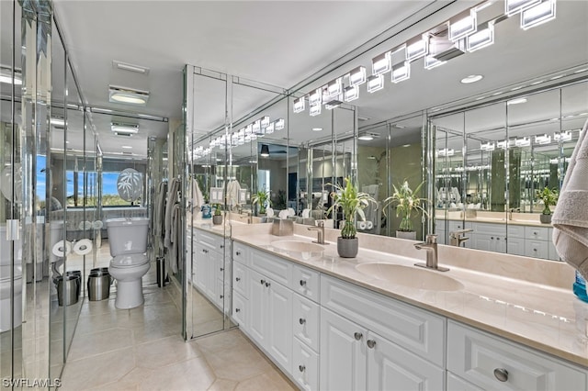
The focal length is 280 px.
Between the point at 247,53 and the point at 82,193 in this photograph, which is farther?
the point at 82,193

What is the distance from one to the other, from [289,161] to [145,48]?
1591mm

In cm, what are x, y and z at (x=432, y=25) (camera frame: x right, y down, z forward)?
(88, -109, 179)

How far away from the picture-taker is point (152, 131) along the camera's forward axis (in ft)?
15.4

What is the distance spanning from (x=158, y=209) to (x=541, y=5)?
4299 mm

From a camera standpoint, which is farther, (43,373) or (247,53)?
(247,53)

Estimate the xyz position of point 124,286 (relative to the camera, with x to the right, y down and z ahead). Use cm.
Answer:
(-195, 105, 324)

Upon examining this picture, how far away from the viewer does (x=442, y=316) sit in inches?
40.7

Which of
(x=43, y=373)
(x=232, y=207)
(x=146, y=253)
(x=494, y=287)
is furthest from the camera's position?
(x=146, y=253)

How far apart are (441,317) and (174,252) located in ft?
9.65

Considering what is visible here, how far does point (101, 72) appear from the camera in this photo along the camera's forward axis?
2.66 meters

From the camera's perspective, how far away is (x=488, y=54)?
1.56m

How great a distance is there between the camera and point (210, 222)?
280 cm

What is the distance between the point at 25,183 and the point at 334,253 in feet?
5.92

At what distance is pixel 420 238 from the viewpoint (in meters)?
1.90

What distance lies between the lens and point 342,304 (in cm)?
149

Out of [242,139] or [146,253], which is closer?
[242,139]

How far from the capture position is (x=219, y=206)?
9.37ft

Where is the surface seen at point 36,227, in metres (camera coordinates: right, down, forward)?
(-1.35, 0.17, 1.47)

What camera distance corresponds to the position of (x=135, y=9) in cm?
176

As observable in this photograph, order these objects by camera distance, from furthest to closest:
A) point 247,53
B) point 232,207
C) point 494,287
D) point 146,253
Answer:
point 146,253 > point 232,207 > point 247,53 > point 494,287

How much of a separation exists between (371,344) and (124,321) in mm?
2686

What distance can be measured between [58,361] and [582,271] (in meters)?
2.95
